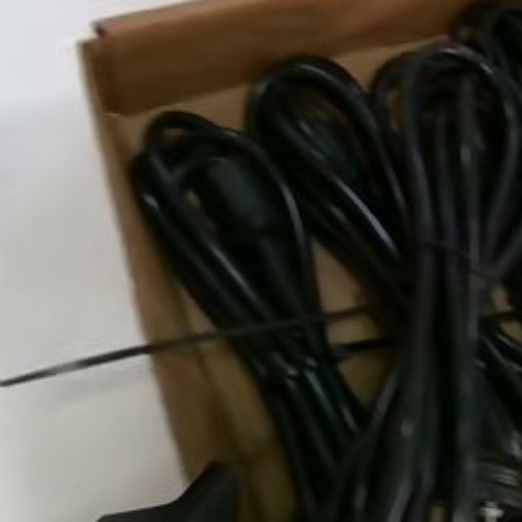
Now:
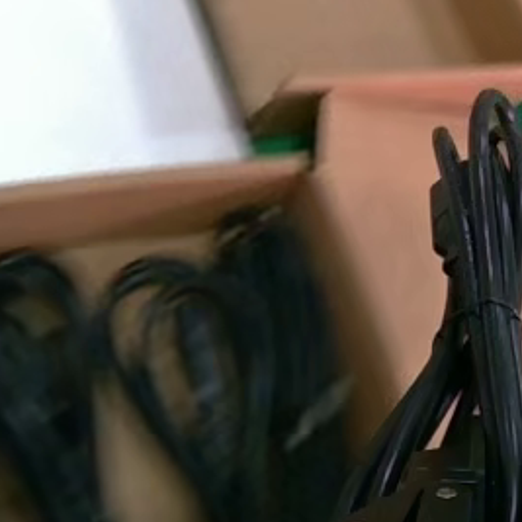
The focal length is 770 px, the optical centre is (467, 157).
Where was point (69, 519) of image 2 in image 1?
[397, 267]
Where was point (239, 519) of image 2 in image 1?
out of view
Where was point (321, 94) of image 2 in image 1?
out of view
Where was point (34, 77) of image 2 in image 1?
out of view
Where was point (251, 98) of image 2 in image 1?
out of view
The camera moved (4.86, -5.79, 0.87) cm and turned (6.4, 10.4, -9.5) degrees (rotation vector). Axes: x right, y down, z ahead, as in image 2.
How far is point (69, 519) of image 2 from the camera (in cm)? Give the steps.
Match in image 1: (397, 267)
Lens distortion: too large to triangulate
Depth by eye ≈ 24.6 cm
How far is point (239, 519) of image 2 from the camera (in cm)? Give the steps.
Match in image 1: out of view, so can't triangulate
Depth by eye ≈ 27.5 cm
